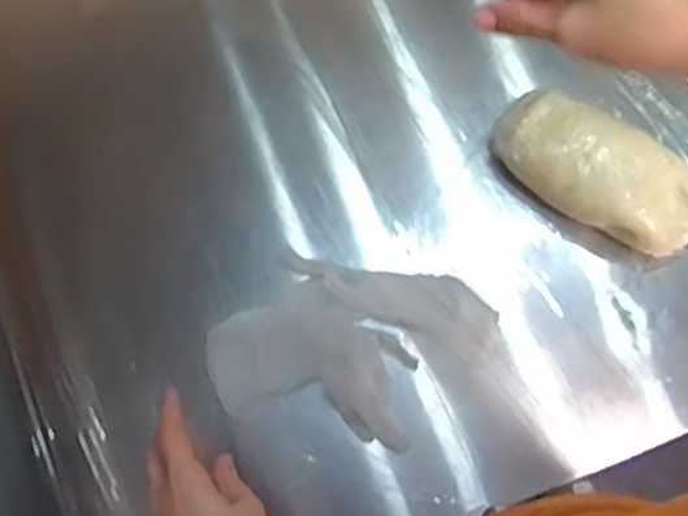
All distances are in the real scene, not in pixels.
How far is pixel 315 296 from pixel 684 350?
1.111ft

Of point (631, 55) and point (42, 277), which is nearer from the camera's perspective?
point (631, 55)

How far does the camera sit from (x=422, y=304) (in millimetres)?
700

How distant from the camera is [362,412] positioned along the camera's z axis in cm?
67.9

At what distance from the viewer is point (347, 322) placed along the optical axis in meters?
0.69

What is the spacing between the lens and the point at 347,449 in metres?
0.68

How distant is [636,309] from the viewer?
2.408 ft

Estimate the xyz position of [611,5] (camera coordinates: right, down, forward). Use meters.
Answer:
(0.131, -0.124, 0.381)

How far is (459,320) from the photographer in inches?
27.38

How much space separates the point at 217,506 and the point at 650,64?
35.3 cm

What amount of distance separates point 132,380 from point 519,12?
470 millimetres

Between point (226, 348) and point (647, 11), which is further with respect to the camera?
point (226, 348)

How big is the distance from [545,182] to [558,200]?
21 mm

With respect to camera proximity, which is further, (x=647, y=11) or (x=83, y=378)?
(x=83, y=378)

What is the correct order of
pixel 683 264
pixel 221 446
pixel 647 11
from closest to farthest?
pixel 647 11, pixel 221 446, pixel 683 264

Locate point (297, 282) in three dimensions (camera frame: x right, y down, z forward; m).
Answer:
(-0.043, 0.022, 0.706)

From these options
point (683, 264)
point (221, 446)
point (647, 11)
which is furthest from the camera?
point (683, 264)

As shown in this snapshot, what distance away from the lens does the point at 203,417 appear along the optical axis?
674 mm

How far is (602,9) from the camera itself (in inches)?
15.08

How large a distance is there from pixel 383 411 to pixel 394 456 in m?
0.04

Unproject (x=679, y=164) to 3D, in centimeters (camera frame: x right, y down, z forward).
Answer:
(30.1, -8.5, 70.8)

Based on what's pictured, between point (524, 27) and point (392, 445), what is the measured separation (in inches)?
15.48

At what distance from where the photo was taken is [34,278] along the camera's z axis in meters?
0.71
